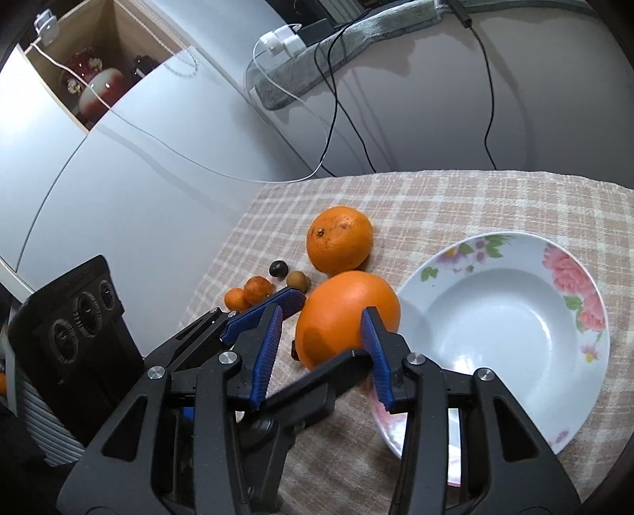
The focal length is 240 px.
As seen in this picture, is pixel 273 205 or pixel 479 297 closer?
pixel 479 297

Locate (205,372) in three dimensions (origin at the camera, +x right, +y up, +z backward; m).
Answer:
(-0.037, -0.040, -0.066)

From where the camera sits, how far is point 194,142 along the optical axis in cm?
42.5

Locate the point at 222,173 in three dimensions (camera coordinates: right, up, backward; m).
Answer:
(-0.208, 0.166, -0.485)

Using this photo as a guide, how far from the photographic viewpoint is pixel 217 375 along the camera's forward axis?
6.5 centimetres

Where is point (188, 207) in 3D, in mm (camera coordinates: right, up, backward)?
(-265, 86, -442)

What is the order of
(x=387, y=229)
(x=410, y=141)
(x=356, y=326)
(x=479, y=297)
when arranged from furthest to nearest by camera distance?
(x=410, y=141) > (x=387, y=229) > (x=479, y=297) > (x=356, y=326)

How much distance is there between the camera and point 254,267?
0.38 m

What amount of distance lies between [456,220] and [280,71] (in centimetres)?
41.5

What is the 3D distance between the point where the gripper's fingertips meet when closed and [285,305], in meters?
0.03

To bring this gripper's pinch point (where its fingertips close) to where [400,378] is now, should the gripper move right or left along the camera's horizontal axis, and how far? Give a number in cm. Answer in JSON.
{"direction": "right", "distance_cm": 2.6}

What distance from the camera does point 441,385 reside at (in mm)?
60

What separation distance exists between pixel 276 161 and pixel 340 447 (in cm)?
58.6

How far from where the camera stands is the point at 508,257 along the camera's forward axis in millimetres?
143

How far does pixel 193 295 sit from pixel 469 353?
1.578 ft

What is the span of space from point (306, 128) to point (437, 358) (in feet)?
1.69

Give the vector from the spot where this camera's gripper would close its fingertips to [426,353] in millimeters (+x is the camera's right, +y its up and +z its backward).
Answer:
(83, -45, -36)

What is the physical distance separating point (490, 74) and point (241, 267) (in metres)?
0.50

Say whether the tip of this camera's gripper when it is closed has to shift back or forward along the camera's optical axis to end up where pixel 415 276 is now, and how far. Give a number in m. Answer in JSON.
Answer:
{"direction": "forward", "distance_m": 0.048}

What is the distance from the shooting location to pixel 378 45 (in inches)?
10.29

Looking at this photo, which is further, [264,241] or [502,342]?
[264,241]

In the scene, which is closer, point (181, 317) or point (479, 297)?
point (479, 297)

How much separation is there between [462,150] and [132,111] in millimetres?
629

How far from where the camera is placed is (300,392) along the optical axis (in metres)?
0.07

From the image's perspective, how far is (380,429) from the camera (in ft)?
0.41

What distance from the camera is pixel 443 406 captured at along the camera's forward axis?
0.169ft

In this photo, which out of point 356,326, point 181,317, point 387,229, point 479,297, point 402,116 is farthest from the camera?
point 181,317
